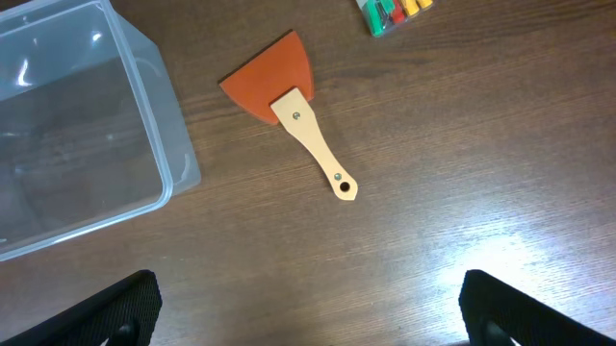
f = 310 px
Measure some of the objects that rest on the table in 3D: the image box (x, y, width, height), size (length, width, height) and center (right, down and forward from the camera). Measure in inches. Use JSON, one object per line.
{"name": "orange scraper", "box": [220, 31, 138, 170], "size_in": [7.0, 3.7, 0.6], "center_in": [-0.2, -1.9, 13.0]}

